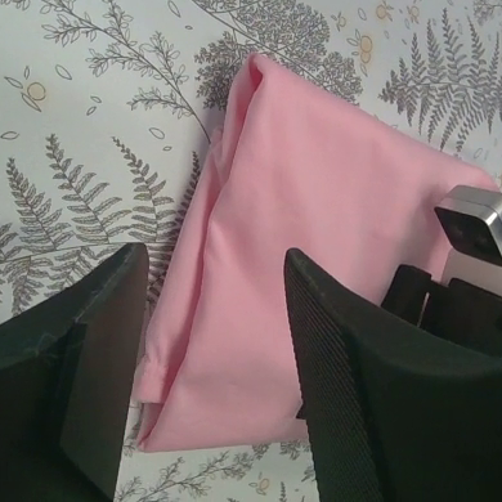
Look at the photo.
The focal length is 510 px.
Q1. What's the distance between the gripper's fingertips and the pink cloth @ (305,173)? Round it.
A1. 0.13 m

